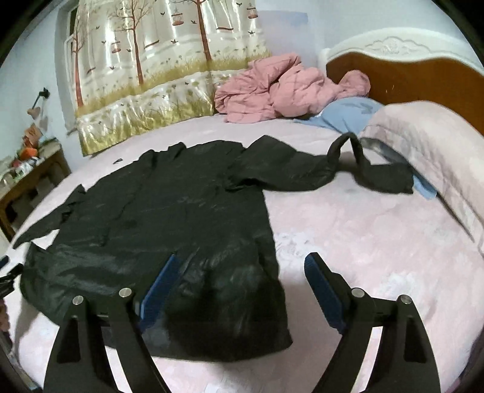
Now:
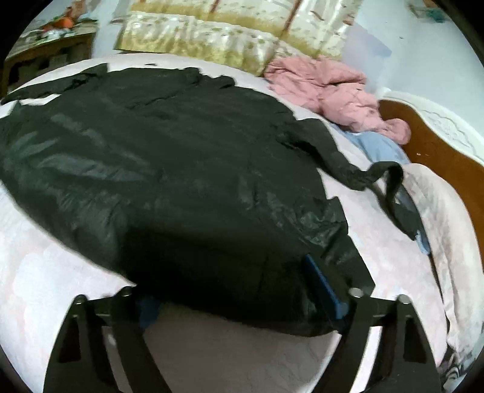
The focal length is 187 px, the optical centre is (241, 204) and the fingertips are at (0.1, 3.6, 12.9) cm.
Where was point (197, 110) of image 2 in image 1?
[157, 199]
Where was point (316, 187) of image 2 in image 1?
[259, 224]
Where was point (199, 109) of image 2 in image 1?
[158, 197]
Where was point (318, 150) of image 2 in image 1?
[260, 178]
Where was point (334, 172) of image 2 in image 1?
[286, 188]
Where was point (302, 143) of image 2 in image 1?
[245, 181]
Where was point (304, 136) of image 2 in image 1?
[244, 173]
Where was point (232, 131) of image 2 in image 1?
[185, 205]
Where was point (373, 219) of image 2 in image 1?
[346, 208]
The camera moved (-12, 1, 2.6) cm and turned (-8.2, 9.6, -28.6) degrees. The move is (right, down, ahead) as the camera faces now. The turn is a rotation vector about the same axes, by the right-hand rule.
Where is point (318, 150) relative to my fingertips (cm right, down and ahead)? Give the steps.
Same point in image 1: (260, 178)
Lens distortion: too large to triangulate
Estimated depth ~ 29.2 cm
Right of the camera ~ 13.3 cm
Down from the camera ~ -9.2 cm
From the fingertips = (right, down, depth) - fingertips = (13.3, -9.2, 29.2) - (0.1, 3.6, 12.9) = (13.2, -12.8, 16.3) cm
Between the fingers? no
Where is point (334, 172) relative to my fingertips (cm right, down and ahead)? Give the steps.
Same point in image 1: (286, 188)
Lens distortion: too large to triangulate
Estimated depth ~ 30.5 cm
Right of the camera ~ 16.7 cm
Down from the camera ~ -5.8 cm
From the fingertips = (right, down, depth) - fingertips = (16.7, -5.8, 30.5) - (0.1, 3.6, 12.9) = (16.6, -9.4, 17.6) cm
Between the fingers? no
